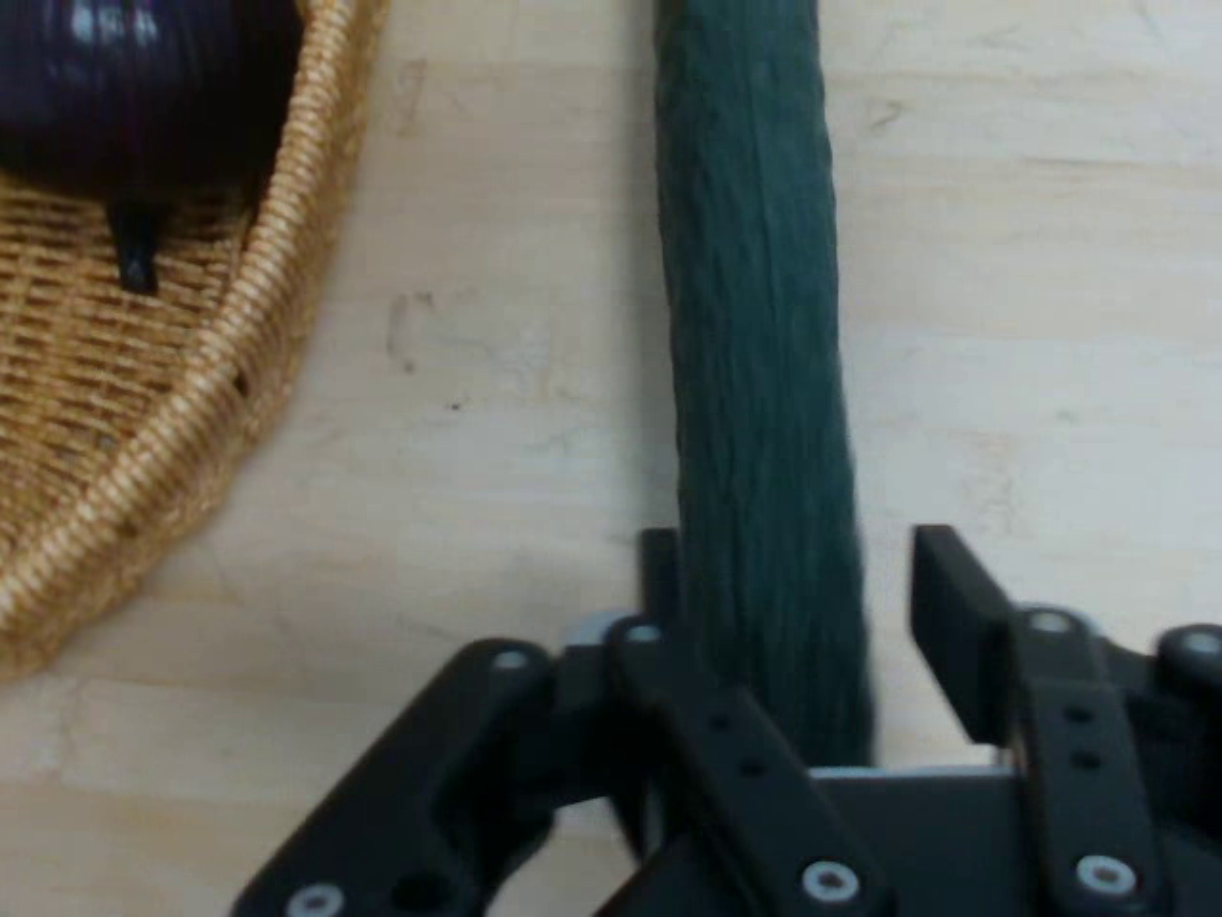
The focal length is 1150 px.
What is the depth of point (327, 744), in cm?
25.7
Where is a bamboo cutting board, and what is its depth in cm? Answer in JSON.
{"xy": [497, 440], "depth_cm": 27.7}
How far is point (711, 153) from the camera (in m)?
0.22
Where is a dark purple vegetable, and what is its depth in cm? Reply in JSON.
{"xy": [115, 77], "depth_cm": 22.9}
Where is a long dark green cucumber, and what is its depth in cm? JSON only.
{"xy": [755, 287], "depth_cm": 20.9}
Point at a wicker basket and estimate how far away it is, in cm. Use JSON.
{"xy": [172, 440], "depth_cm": 20.6}
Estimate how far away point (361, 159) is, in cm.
30.5
